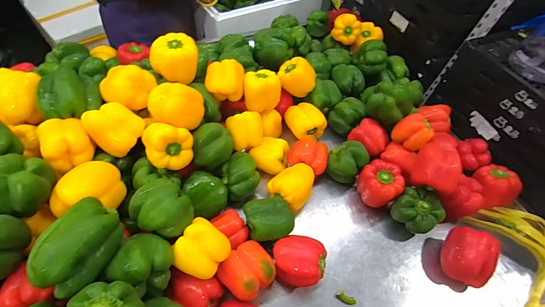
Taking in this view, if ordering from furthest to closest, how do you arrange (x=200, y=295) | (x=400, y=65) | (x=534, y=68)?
(x=400, y=65) → (x=534, y=68) → (x=200, y=295)

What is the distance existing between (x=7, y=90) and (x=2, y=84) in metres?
0.014

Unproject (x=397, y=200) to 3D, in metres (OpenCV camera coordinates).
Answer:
(0.269, 0.102, 0.594)

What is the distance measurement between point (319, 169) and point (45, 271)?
0.500 m

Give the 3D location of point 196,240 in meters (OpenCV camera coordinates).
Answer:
(-0.123, 0.139, 0.445)

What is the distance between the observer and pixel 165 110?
524 millimetres

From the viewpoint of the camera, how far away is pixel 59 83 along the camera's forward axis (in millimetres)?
503

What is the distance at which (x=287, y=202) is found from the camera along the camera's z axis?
58.0 centimetres

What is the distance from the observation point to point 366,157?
63.3 cm

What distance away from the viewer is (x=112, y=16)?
995mm

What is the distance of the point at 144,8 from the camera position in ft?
3.097

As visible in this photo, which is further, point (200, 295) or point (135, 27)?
point (135, 27)

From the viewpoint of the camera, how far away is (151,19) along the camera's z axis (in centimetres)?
96.1

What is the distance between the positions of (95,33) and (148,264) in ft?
5.577

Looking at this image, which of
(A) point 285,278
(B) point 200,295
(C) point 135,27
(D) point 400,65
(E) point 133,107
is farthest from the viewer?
(C) point 135,27

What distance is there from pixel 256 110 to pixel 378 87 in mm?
296

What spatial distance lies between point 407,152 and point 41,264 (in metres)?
0.665

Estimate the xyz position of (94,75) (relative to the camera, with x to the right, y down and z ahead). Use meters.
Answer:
(-0.411, -0.180, 0.638)

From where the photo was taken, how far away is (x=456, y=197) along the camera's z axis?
58.1 cm

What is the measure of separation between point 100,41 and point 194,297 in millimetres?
1710

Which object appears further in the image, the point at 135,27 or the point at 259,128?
the point at 135,27

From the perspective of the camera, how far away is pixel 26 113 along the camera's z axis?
0.527 metres

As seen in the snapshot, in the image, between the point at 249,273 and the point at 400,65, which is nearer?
the point at 249,273
